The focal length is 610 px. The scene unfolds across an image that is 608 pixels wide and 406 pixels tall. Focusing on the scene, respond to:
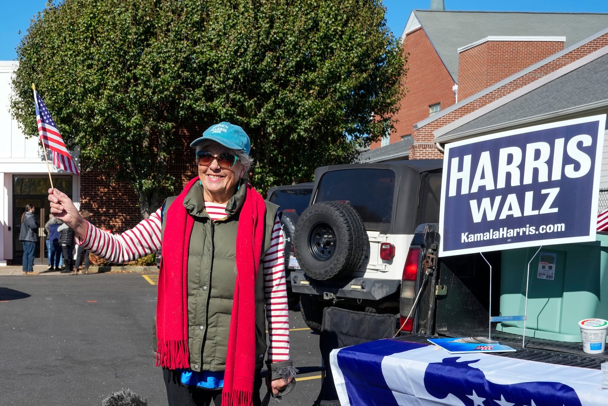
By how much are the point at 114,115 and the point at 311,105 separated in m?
5.25

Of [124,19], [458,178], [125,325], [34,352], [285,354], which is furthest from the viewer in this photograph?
[124,19]

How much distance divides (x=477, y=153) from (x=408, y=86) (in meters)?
33.0

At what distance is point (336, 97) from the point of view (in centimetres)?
1683

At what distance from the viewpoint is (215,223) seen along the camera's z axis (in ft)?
9.78

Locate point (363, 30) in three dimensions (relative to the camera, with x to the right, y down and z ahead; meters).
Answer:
(1.77, -5.13, 18.27)

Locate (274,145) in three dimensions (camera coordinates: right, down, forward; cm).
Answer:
(-90, -174, 1848)

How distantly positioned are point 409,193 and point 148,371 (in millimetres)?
3502

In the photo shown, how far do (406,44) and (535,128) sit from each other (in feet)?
113

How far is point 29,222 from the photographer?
683 inches

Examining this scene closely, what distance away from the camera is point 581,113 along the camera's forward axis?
12680mm

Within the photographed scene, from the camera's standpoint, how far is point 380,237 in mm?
7031

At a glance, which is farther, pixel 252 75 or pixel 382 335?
pixel 252 75

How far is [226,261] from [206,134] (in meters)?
0.63

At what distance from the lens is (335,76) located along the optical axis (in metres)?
17.0

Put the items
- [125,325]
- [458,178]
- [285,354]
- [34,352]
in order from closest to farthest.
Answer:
1. [285,354]
2. [458,178]
3. [34,352]
4. [125,325]

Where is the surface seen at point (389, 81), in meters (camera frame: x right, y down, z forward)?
(2.74, -3.89, 19.61)

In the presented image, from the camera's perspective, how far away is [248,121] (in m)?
16.9

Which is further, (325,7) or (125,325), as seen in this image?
(325,7)

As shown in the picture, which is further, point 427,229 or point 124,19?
point 124,19

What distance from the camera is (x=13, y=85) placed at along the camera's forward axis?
19.7 m

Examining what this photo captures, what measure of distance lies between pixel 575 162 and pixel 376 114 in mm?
17135

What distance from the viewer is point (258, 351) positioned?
297 cm
